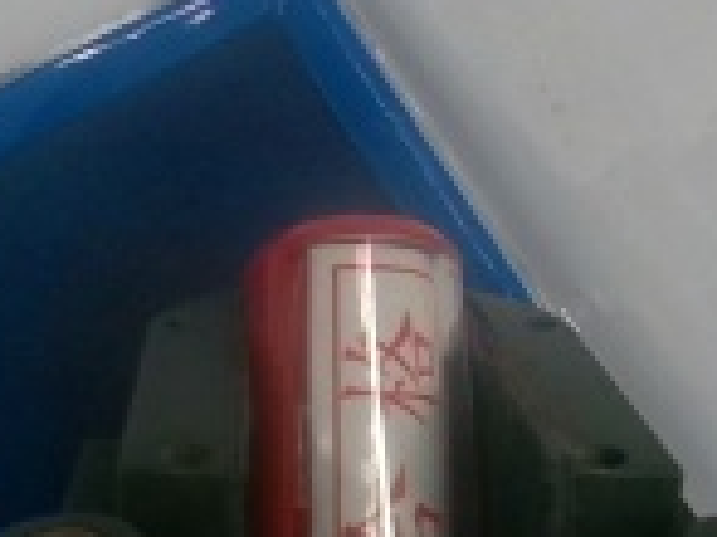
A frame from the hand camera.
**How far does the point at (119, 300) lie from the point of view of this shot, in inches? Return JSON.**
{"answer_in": 5.4}

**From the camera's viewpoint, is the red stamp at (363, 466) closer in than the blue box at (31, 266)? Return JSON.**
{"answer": true}

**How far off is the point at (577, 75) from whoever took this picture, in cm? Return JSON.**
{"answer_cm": 17.4}

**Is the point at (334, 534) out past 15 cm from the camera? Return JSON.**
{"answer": false}

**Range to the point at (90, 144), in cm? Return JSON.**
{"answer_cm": 14.2}

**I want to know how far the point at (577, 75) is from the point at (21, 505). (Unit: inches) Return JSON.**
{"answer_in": 4.2}

